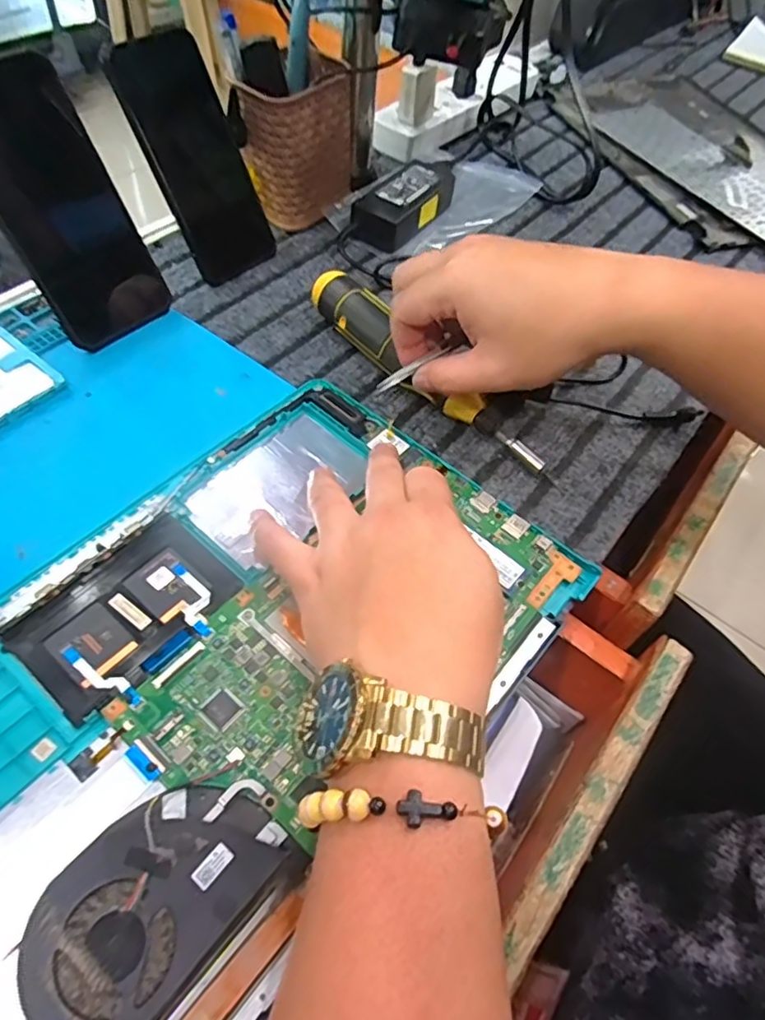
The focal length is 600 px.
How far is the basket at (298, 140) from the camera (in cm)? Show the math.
Edge pixels: (312, 49), (311, 227)
True size parallel to the image plane: about 15.2 cm
Size in pixels = sqrt((312 - 311)^2 + (227 - 49)^2) = 178 px
Distance from the camera = focal length * true size / size in pixels = 600 * 15.2 / 178 = 51.2 cm
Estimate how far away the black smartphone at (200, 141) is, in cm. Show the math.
Edge pixels: (140, 37), (249, 268)
True size parallel to the image plane: about 19.3 cm
Size in pixels = sqrt((249 - 140)^2 + (268 - 37)^2) = 255 px
Distance from the camera = focal length * true size / size in pixels = 600 * 19.3 / 255 = 45.4 cm
